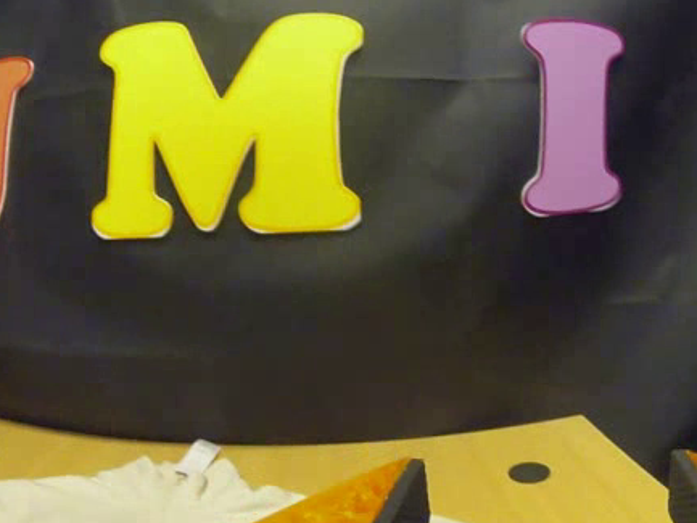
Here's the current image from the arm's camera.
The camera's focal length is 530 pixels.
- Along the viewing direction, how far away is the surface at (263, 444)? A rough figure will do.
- 29 inches.
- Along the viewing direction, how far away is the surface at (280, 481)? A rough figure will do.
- 25 inches.
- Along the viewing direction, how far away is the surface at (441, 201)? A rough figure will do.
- 26 inches.
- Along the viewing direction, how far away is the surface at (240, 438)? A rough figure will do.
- 29 inches.
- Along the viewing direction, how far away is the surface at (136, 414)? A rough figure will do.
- 29 inches.
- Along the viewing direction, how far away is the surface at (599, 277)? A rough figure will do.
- 27 inches.
